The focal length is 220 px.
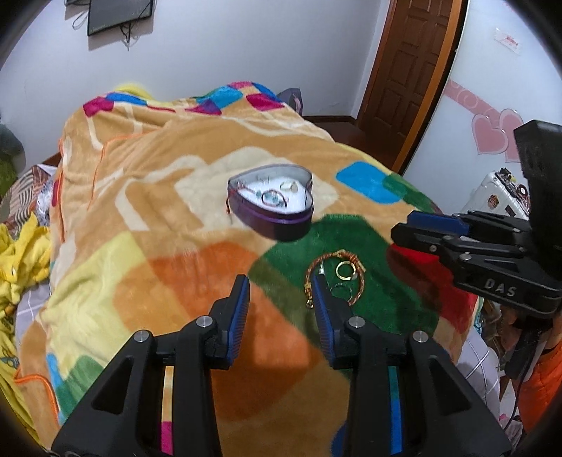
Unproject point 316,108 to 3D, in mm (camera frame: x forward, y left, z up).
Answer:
(1764, -320, 1083)

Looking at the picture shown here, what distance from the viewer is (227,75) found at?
1169 mm

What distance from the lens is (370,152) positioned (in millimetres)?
1715

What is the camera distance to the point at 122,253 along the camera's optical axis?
15.1 cm

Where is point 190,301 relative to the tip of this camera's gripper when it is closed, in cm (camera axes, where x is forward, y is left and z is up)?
(0.5, 6.4, -1.8)

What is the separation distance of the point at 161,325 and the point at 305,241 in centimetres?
15.7

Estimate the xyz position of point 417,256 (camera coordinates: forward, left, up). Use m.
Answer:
(0.216, -0.160, -0.035)

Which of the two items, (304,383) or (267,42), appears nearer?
(304,383)

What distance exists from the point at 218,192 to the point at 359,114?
2.19m

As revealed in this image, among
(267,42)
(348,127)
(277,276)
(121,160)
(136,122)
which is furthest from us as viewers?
(348,127)

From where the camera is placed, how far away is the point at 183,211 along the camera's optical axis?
231 millimetres

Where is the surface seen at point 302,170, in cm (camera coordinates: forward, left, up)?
(26.3, -2.6, 7.0)

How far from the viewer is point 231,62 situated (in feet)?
3.62

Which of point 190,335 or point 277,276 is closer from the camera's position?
point 190,335

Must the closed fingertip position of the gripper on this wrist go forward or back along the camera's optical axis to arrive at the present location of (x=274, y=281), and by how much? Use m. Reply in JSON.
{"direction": "forward", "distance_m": 0.056}

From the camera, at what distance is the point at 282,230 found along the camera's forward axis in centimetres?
21.3

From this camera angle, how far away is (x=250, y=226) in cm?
22.7

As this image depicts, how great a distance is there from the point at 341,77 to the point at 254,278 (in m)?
2.06

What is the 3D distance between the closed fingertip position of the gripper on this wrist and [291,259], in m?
0.08

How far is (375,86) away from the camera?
5.259ft

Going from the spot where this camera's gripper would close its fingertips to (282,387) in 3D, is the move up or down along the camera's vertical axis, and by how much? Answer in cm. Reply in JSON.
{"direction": "down", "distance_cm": 7.1}

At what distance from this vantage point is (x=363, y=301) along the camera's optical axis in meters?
0.18

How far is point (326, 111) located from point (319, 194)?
1.93 metres

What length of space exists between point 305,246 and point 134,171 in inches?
10.65

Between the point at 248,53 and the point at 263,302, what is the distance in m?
1.56

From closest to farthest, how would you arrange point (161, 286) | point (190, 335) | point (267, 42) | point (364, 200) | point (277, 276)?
point (190, 335) → point (161, 286) → point (277, 276) → point (364, 200) → point (267, 42)

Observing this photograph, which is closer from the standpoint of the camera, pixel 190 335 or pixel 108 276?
pixel 190 335
